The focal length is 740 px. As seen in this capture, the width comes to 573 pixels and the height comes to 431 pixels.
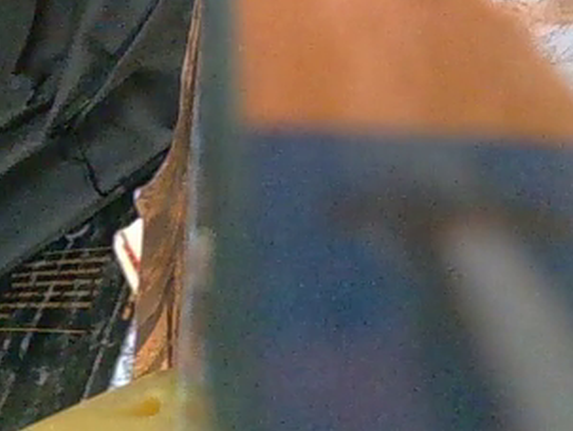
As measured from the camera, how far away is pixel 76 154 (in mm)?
441

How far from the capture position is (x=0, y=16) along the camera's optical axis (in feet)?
1.699

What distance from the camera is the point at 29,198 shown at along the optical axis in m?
0.454

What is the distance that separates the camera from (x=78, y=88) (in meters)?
0.403

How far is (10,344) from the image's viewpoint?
0.455 meters

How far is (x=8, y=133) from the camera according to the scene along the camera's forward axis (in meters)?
0.439

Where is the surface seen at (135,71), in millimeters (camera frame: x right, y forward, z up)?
(-87, 414, 83)

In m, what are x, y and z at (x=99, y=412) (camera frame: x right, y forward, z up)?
(-0.020, 0.080, -0.021)

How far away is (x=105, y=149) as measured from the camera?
1.449ft

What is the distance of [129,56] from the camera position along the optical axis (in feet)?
1.312

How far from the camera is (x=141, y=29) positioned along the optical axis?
39.7 centimetres
